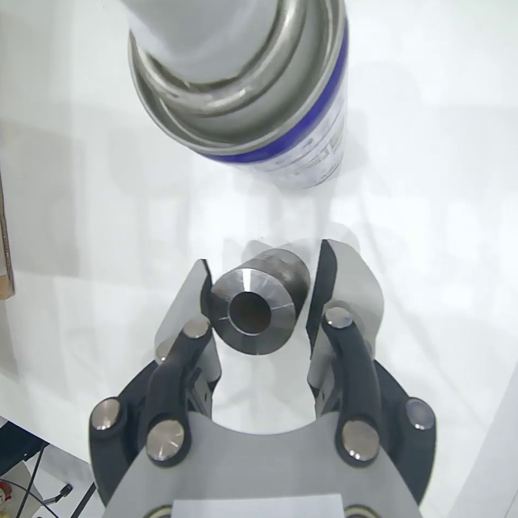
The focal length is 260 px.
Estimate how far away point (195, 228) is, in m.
0.16
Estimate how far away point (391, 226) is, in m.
0.13
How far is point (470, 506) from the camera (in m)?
0.14
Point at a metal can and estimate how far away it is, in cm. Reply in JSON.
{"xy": [275, 121], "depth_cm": 4.8}
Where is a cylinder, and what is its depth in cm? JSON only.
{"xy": [258, 300], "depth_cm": 9.7}
